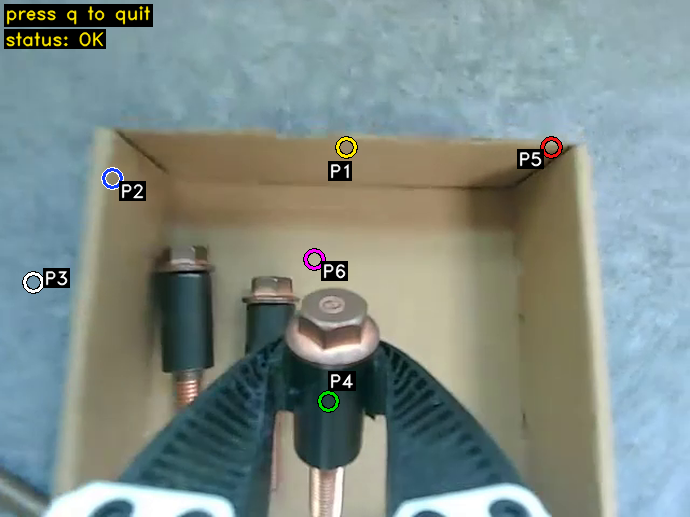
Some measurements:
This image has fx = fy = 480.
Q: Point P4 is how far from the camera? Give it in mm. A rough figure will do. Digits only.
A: 112
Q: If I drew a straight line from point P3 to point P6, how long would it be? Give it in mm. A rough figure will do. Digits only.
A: 108
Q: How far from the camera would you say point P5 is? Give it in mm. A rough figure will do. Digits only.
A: 159
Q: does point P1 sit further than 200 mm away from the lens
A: No.
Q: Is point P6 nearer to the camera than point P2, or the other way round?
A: point P2
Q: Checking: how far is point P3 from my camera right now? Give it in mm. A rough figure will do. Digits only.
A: 188
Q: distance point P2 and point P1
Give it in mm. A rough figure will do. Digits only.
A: 72
